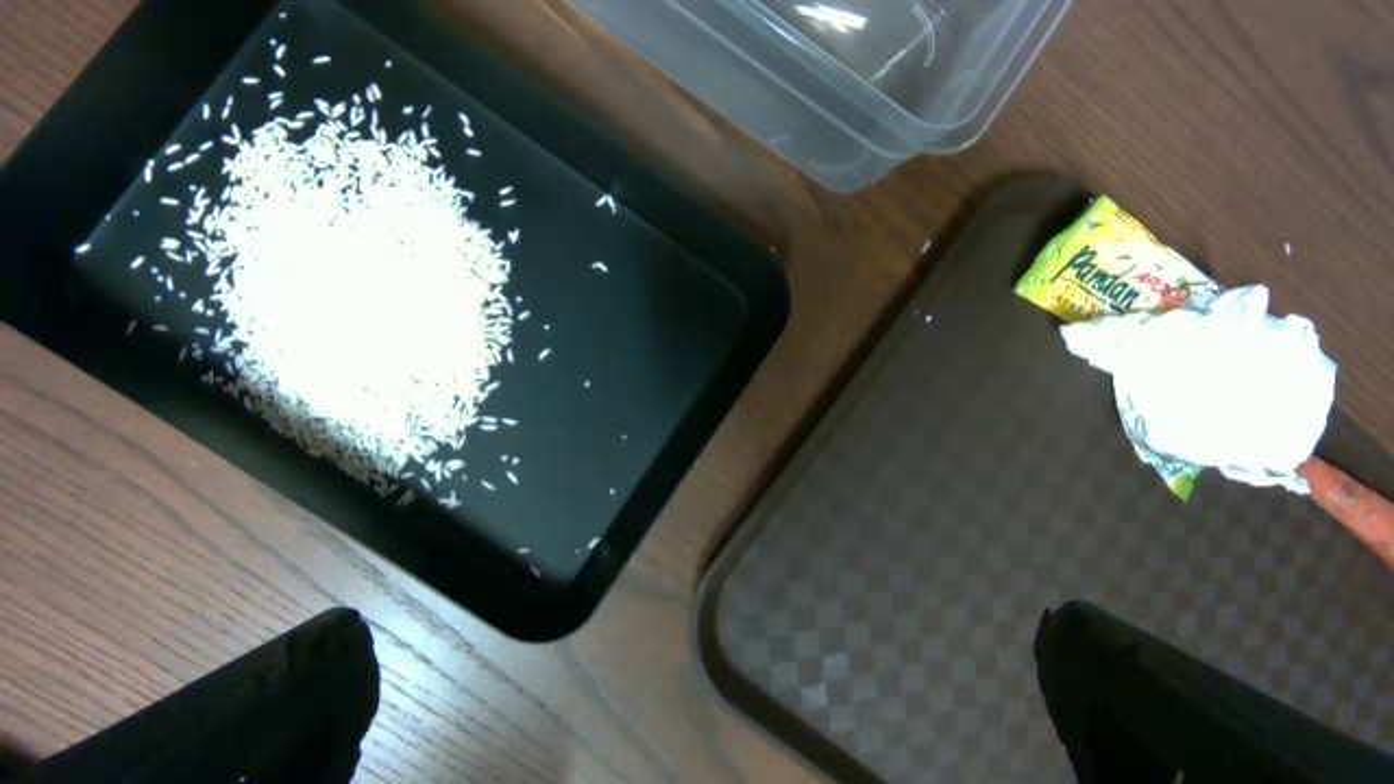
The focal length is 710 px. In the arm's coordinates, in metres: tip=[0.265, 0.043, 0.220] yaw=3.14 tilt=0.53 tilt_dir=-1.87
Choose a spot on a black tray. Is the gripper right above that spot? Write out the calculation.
Black tray: pixel (661, 327)
Where the gripper would land: (615, 490)
Error right in the picture ≈ 0.020 m
Error up in the picture ≈ 0.074 m
Picture right, in the arm's axes = (cos(yaw), sin(yaw)) = (cos(3.14), sin(3.14)) = (-1.000, 0.002)
Picture up, in the arm's axes = (-sin(yaw), cos(yaw)) = (-0.002, -1.000)
Move = error right · picture right + error up · picture up = 0.020 · (-1.000, 0.002) + 0.074 · (-0.002, -1.000) = (-0.020, -0.074) m
Goal = tip + move = (0.265, 0.043) + (-0.020, -0.074) = (0.245, -0.031) m
Distance to move = √((-0.020)² + (-0.074)²) = 0.077 m
Lined up (within 0.02 m)? 0.077 ≥ 0.02, so no
